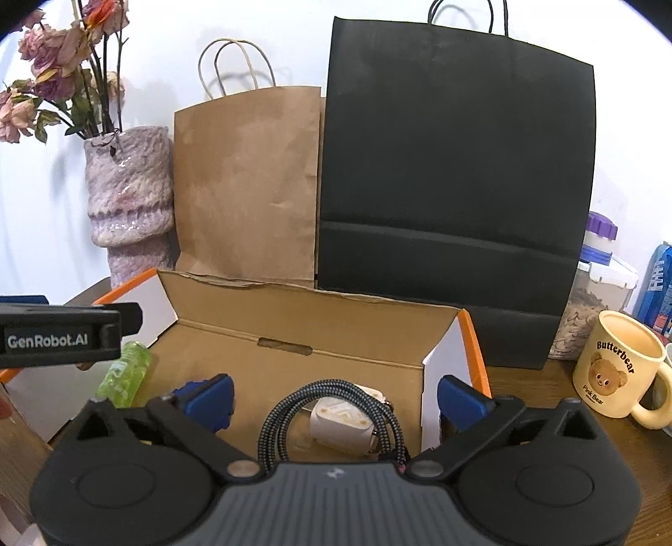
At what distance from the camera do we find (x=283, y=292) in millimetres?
290

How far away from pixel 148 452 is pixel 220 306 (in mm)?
277

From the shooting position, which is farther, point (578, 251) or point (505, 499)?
point (578, 251)

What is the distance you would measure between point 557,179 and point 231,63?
407mm

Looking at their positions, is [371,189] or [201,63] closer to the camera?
[371,189]

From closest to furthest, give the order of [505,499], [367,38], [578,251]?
[505,499] → [367,38] → [578,251]

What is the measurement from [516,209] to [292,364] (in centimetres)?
25.2

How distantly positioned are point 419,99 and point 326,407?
25.1 centimetres

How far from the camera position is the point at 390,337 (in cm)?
28.4

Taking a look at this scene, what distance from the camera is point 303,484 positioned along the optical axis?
0.169 ft

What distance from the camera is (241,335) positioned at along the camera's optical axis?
1.063 ft

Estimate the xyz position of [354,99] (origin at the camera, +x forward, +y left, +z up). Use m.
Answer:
(0.224, -0.014, 0.173)

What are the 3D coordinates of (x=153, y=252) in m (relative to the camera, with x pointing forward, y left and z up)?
(0.369, 0.250, 0.069)

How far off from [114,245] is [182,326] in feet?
0.47

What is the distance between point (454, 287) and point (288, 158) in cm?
21.2

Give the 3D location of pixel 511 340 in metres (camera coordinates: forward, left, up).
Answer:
(0.282, -0.177, -0.038)

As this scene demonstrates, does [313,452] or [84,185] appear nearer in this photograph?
[313,452]

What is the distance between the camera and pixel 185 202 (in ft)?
1.16

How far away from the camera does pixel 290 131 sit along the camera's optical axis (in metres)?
0.29

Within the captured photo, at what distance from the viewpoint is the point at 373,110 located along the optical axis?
0.23 meters

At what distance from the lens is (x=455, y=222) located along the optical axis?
25.1 cm

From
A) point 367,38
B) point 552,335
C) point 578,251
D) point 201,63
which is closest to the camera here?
point 367,38

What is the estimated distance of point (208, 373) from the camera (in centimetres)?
27.4
